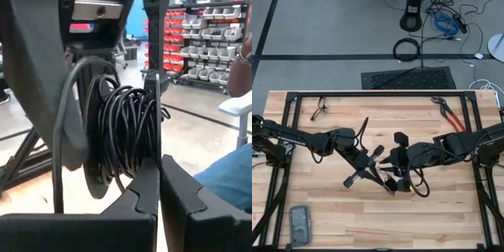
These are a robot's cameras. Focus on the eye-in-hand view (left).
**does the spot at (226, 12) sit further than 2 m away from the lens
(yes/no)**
yes

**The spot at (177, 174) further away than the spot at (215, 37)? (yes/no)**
no

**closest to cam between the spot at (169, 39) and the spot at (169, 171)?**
the spot at (169, 171)

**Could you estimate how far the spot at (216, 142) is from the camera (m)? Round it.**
2.1 m

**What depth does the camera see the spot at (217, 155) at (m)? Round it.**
2.0 m

